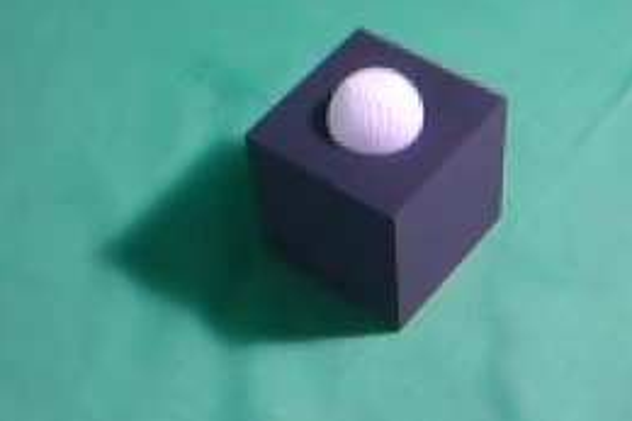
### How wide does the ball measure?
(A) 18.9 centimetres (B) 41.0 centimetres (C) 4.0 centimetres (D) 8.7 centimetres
C

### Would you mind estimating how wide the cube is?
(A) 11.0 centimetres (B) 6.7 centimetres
A

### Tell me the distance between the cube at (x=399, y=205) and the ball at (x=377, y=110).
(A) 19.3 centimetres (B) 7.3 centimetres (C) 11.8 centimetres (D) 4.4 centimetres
D

